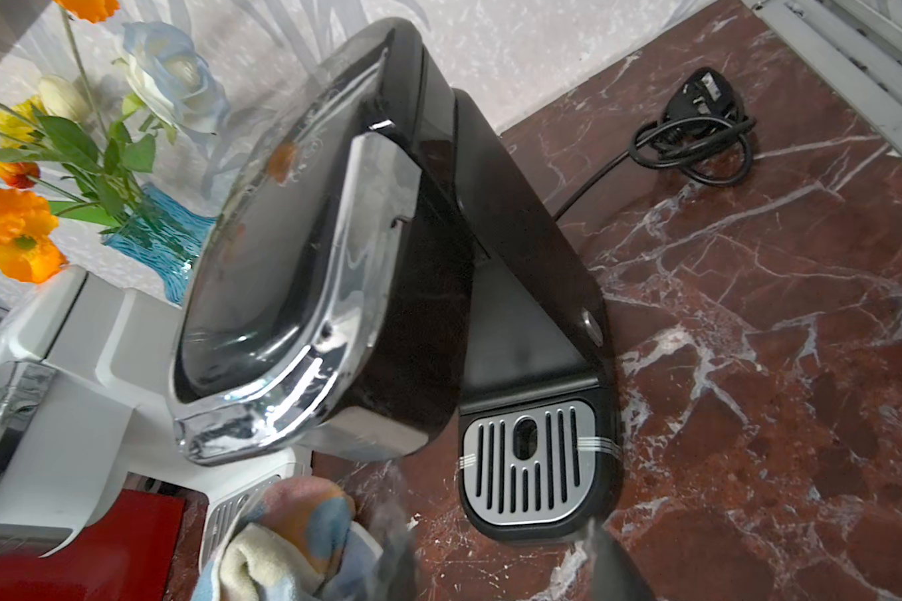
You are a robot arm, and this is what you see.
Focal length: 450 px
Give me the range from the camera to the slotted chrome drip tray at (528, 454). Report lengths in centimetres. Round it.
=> 32 cm
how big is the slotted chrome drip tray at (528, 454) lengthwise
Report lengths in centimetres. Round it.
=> 11 cm
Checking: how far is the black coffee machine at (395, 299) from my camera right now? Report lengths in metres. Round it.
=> 0.16 m
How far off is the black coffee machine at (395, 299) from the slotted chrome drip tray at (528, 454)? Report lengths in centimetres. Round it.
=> 20 cm
